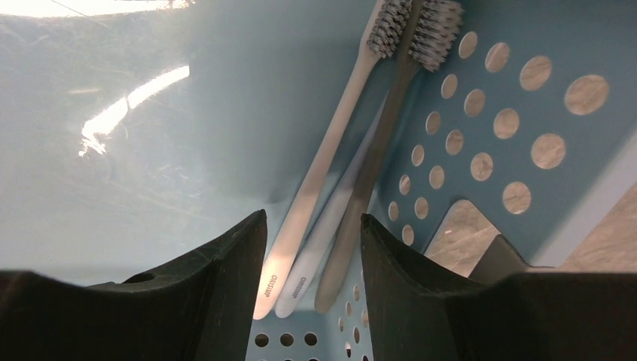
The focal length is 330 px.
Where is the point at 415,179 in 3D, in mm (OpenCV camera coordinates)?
(35, 0, 126)

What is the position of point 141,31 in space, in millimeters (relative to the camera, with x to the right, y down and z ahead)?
(-63, -51, 111)

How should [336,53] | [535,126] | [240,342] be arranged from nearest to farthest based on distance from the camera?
1. [535,126]
2. [240,342]
3. [336,53]

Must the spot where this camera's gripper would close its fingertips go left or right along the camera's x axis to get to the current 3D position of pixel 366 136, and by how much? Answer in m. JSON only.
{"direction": "right", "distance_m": 0.024}

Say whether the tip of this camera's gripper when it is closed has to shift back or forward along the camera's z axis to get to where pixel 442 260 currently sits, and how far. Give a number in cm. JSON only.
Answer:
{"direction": "forward", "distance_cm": 6.2}

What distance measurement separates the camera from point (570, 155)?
70 mm

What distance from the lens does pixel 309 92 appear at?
0.434 feet

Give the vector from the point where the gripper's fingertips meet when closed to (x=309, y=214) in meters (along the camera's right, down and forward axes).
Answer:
(-0.002, -0.001, 0.013)

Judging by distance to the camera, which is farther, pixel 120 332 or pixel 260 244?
pixel 260 244

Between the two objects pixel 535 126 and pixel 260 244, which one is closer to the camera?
pixel 535 126

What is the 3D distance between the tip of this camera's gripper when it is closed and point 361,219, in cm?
2.3

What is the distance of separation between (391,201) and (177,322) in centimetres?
10.1

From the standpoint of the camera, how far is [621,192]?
2.62 inches

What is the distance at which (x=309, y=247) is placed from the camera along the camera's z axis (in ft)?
0.569

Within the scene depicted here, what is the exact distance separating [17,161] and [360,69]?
142 mm

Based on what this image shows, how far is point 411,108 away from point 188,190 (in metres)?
0.105

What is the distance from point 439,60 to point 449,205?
50 mm

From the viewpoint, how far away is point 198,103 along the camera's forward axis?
0.420 ft

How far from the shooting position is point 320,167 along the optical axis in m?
0.152

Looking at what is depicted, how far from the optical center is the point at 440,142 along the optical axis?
0.372ft

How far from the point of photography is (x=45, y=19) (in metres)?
0.104

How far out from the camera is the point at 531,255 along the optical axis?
0.263 ft

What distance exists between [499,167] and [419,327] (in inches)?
2.11

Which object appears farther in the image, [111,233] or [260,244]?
[111,233]

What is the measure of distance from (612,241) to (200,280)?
11.15 inches

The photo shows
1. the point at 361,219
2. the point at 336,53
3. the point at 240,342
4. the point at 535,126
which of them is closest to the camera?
the point at 535,126

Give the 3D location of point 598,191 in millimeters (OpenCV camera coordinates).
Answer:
(58, 3, 68)
